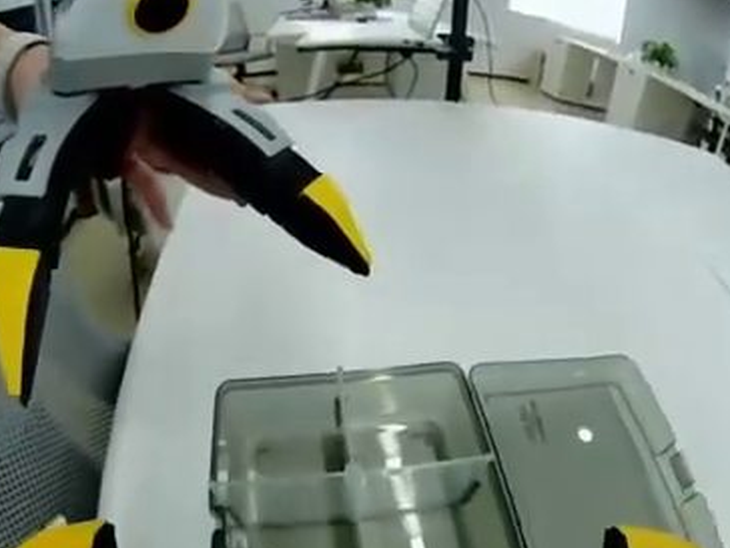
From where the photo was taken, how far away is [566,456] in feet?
0.58

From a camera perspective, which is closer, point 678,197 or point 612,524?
point 612,524

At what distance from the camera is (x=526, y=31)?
159.66 inches

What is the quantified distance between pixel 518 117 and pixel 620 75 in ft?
11.07

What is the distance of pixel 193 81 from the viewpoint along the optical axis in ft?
0.53

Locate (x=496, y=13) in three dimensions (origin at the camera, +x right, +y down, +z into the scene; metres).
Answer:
(1.437, -2.988, 3.963)

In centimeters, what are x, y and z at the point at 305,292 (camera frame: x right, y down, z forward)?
(-4.2, 1.3, 30.2)

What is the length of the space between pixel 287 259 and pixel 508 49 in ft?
16.32

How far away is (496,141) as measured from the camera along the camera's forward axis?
0.58 m

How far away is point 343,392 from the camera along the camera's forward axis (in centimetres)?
19.2

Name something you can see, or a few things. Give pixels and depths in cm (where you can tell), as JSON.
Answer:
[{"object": "dividers", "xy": [355, 478]}, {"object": "white table", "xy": [520, 233], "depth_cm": 37.8}, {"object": "open plastic box", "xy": [319, 388], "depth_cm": 18.9}]

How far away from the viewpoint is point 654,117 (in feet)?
9.43

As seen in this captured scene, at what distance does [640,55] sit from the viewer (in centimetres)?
309.6

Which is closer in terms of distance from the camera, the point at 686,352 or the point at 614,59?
the point at 686,352

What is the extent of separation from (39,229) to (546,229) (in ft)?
1.31

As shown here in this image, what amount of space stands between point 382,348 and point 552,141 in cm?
52.4

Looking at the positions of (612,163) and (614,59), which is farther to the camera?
(614,59)

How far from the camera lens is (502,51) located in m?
4.23
